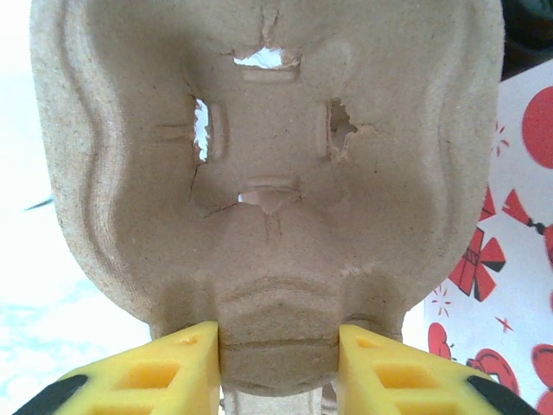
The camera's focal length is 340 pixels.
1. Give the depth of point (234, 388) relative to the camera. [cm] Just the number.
9.0
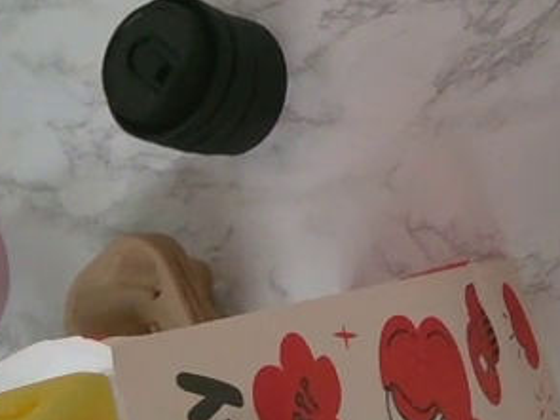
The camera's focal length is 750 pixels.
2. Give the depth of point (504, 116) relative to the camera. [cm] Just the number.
37.8
